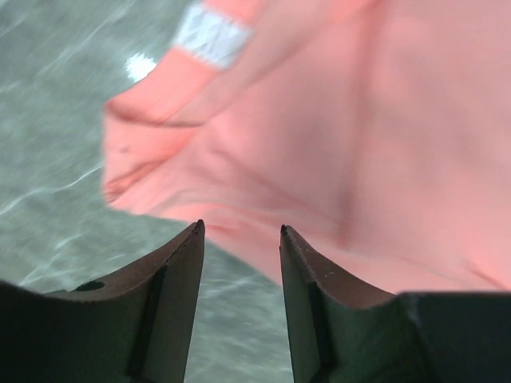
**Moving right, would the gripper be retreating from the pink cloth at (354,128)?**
No.

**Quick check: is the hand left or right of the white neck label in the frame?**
Right.

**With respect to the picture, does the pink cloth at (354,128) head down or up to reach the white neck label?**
Up.

